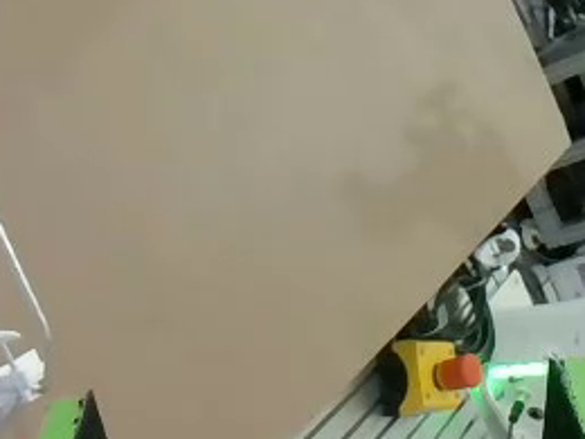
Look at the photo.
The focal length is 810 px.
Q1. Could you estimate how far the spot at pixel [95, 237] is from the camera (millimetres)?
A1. 494 millimetres

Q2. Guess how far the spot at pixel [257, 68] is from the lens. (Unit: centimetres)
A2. 65.0 centimetres

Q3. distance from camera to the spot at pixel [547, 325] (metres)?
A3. 0.998 metres

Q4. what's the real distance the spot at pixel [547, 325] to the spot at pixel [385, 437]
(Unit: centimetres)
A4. 28.0 centimetres

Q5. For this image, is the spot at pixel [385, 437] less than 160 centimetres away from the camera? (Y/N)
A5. Y

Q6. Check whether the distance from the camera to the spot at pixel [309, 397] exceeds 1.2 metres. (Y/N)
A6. N

